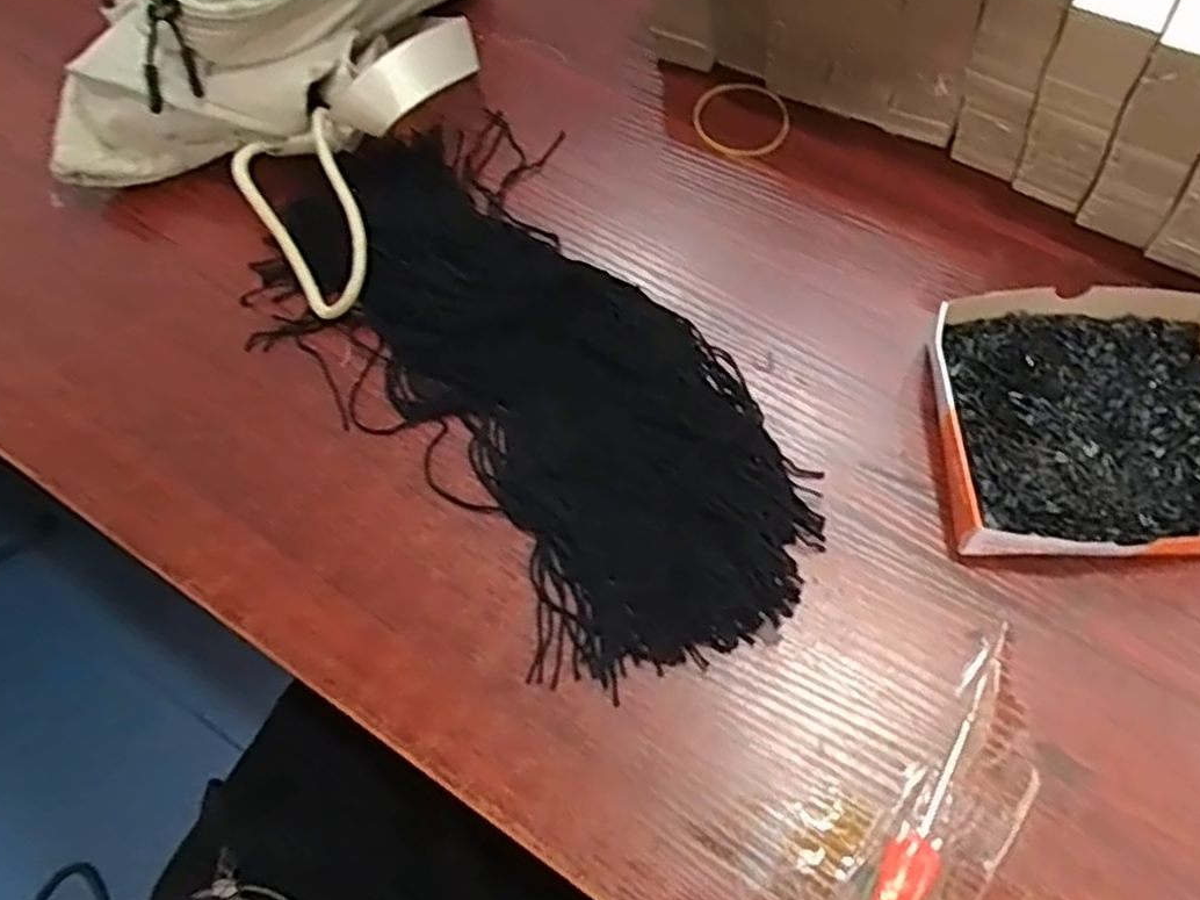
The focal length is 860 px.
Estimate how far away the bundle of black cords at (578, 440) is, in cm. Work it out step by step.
Edges: (363, 142), (729, 652)
Actual size ≈ 27.3 cm
Size in pixels = √((729 - 363)² + (652 - 142)²) = 628 px
Distance from the camera = focal length · actual size / size in pixels = 860 · 27.3 / 628 = 37.4 cm
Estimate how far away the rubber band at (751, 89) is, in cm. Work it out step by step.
Edges: (690, 120), (790, 120)
Actual size ≈ 5.2 cm
Size in pixels = 790 - 690 = 100 px
Distance from the camera = focal length · actual size / size in pixels = 860 · 5.2 / 100 = 44.7 cm
